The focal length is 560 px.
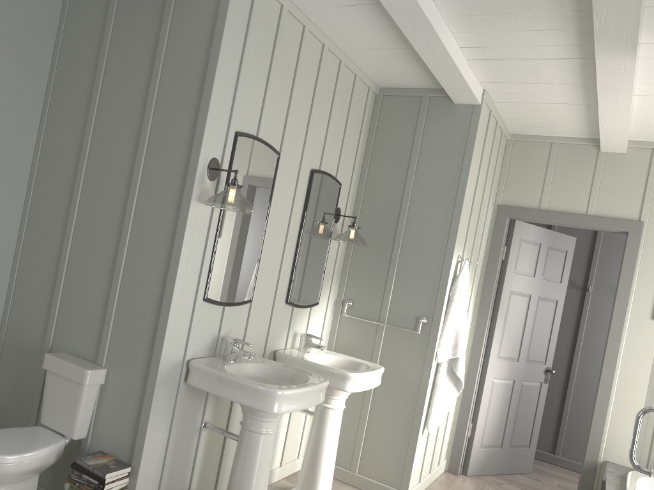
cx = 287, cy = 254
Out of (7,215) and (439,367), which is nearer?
(7,215)

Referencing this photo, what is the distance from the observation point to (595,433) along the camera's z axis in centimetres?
407

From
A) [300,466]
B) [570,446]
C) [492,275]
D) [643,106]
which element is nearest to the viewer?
[643,106]

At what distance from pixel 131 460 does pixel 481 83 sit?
2996 millimetres

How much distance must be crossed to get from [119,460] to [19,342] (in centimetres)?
96

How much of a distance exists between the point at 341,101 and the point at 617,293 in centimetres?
244

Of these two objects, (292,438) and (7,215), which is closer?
(7,215)

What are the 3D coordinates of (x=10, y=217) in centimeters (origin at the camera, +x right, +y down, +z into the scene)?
(-151, -20, 308)

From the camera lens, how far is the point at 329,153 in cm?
361

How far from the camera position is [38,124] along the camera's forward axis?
3.13 metres

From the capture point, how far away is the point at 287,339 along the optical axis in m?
3.52

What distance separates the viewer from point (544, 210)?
4.39 meters

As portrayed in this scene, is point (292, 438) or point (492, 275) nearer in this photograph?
point (292, 438)

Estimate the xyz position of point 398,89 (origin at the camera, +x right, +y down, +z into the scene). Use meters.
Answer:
(0.78, -1.16, 3.98)

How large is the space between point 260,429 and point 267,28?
1.97 meters

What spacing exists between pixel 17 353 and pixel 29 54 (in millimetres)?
1607

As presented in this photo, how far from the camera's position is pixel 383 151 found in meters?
4.01

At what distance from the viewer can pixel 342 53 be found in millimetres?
3507

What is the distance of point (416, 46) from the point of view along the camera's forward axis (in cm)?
297

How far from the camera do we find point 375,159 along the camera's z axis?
4032mm

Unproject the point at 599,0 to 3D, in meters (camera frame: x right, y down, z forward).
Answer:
(1.22, -0.99, 2.20)

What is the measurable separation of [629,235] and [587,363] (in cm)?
172

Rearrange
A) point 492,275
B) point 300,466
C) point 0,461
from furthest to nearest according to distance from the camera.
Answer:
1. point 492,275
2. point 300,466
3. point 0,461
